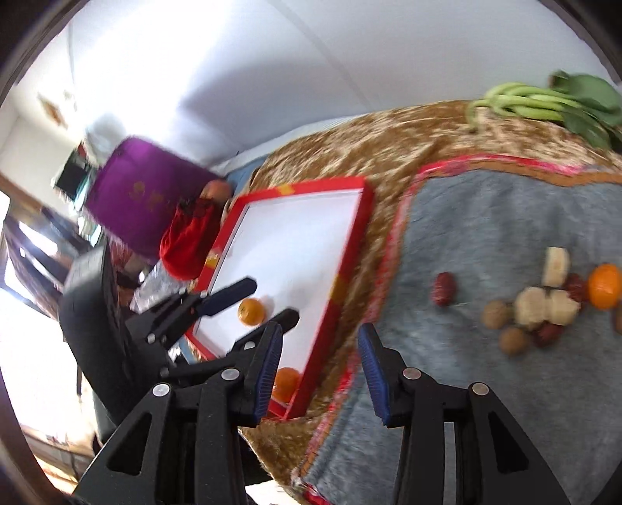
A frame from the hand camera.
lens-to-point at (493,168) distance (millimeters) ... 160
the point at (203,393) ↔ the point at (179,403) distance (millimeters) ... 11
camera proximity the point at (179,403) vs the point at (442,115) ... point at (179,403)
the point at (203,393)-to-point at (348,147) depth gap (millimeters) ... 244
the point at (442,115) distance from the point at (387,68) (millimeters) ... 101
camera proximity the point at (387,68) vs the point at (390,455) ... point at (390,455)
